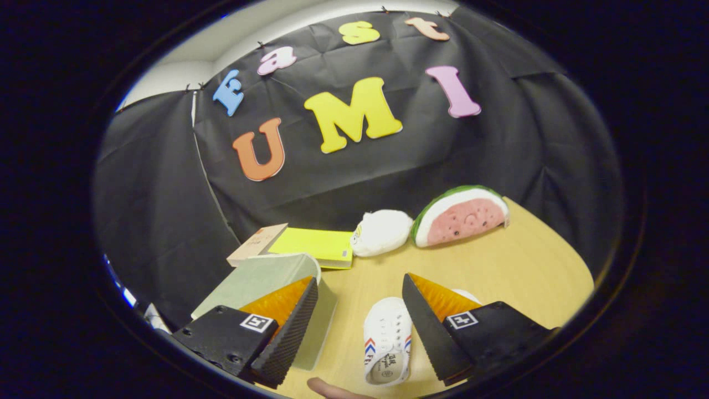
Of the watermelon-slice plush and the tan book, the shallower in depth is the watermelon-slice plush.
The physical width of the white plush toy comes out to 174mm.
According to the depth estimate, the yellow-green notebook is 519mm from the camera.
